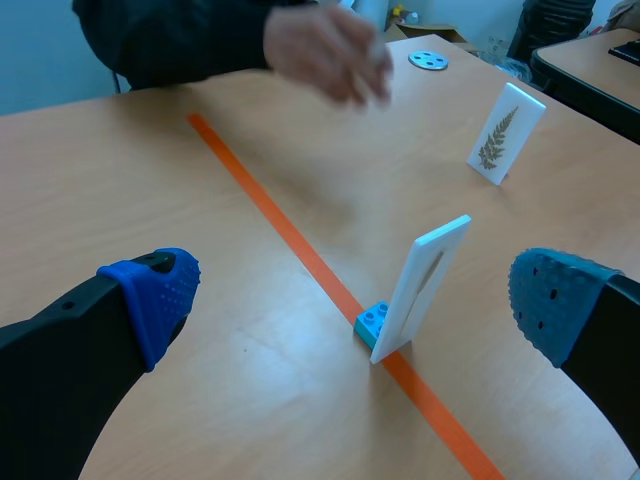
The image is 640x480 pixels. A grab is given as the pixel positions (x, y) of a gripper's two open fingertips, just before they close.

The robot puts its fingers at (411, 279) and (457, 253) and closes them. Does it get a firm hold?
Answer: No

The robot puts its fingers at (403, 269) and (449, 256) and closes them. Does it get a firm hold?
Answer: No

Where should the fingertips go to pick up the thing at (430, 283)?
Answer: [[374, 284], [477, 239]]

